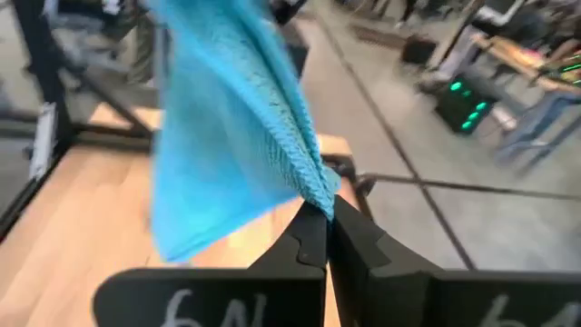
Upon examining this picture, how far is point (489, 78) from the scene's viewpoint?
3.288 meters

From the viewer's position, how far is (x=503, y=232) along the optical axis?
2.150 meters

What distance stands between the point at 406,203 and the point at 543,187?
1.721 meters

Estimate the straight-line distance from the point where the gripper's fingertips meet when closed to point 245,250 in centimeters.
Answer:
53.0

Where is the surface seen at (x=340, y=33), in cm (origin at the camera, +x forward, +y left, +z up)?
(484.7, -84.9, 211.5)

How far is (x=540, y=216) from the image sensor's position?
95.21 inches

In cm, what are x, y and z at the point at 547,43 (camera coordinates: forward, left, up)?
(297.4, -262.1, 120.4)

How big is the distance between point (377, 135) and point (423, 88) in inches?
65.05

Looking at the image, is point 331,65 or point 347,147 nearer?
point 347,147

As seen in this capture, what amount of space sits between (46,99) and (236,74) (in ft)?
2.310

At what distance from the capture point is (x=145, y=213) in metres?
0.603

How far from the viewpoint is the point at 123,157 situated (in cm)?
69.8

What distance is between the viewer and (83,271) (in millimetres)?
493

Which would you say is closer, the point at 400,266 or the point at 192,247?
the point at 400,266

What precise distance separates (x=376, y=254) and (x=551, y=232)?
3078 millimetres

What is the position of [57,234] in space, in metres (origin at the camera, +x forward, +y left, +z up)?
(0.526, 0.415, -0.130)

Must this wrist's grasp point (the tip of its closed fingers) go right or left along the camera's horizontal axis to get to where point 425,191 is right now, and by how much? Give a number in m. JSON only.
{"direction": "right", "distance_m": 1.038}

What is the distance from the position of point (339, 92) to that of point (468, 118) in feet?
4.535

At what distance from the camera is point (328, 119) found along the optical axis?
2.674 metres

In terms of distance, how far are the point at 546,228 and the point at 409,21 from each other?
4.039 metres

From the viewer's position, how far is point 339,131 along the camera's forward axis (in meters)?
2.585

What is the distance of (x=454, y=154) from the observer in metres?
2.818

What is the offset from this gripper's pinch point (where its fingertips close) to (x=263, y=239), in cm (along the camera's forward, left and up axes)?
(52.5, 6.5, -14.6)

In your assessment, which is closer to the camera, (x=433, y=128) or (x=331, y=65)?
(x=433, y=128)

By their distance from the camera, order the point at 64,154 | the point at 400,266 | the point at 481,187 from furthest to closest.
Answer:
1. the point at 481,187
2. the point at 64,154
3. the point at 400,266

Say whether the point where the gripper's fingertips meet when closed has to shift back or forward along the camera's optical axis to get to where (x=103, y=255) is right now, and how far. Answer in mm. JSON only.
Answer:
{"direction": "forward", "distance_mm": 411}

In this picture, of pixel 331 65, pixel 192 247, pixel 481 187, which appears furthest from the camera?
pixel 331 65
